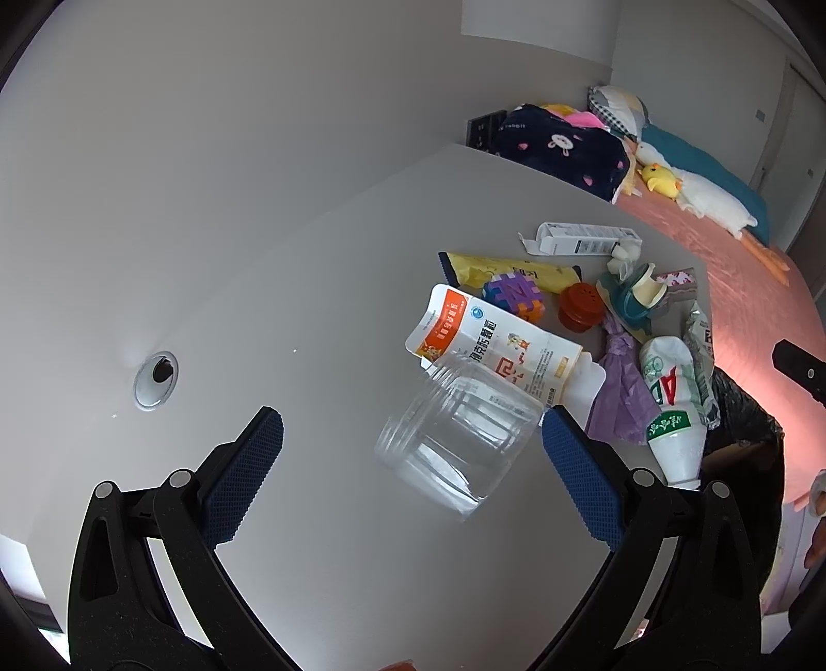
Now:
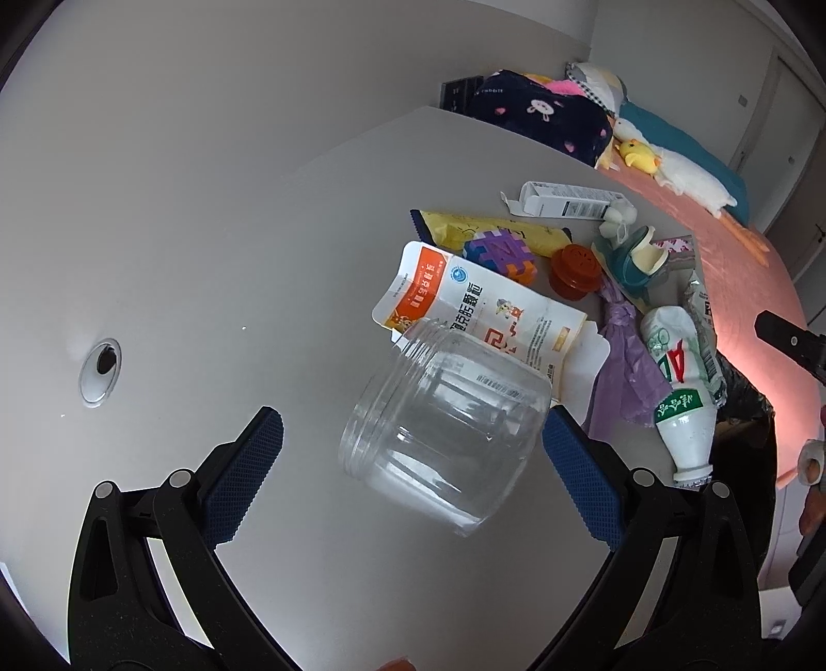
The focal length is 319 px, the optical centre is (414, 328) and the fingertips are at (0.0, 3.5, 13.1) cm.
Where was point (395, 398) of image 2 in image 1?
[422, 410]
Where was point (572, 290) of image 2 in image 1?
[577, 324]
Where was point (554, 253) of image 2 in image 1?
[562, 290]
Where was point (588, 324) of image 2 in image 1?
[584, 355]
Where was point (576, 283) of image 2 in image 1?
[581, 318]
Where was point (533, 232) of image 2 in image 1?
[545, 271]
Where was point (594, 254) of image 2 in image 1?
[598, 291]
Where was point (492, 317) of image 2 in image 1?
[504, 347]
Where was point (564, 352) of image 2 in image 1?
[564, 378]
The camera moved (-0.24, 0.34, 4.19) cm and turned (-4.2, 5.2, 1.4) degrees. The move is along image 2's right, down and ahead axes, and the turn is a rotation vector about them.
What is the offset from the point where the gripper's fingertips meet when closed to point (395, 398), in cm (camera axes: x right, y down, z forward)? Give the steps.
Same point in image 1: (422, 410)
Lens distortion: small
Without the rotation = (422, 410) rotated by (4.2, -5.2, -1.4) degrees = (395, 386)
Shift in y = 386 - 398 = -12 px
Pixels from centre = 386 - 328 = 58 px
Depth = (focal length * move down - pixels from centre * move ahead) / shift = (319 * 0.34 - 58 * 4.19) / (-12) = (108.46 - 243.02) / (-12) = -134.56 / (-12) = 11.2 cm
Right of the camera = (x - centre x) * depth / focal length = (395 - 414) * 11.2 / 319 = -0.7 cm
Down from the camera = (y - centre y) * depth / focal length = (398 - 328) * 11.2 / 319 = 2.5 cm
Offset = (right, down, depth) - fingertips = (-0.7, 2.5, 11.2) - (0.0, 3.5, 13.1) = (-0.7, -1.0, -1.9) cm
If I closed now, would that point be between the fingertips? maybe
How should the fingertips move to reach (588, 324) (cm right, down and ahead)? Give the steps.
Same point in image 1: (584, 355)
Lens distortion: large, but it has little effect on this depth
Without the rotation = (584, 355) rotated by (4.2, -5.2, -1.4) degrees = (548, 327)
Shift in x = 548 - 588 = -40 px
Pixels from centre = 548 - 414 = 134 px
Depth = (focal length * move right - pixels from centre * move ahead) / shift = (319 * (-0.24) - 134 * 4.19) / (-40) = (-76.56 - 561.46) / (-40) = -638.02 / (-40) = 16.0 cm
Right of the camera ~ 9.8 cm
Down from the camera ~ -0.2 cm
Offset = (right, down, depth) - fingertips = (9.8, -0.2, 16.0) - (0.0, 3.5, 13.1) = (9.8, -3.7, 2.9) cm
If I closed now, would that point be between the fingertips? no
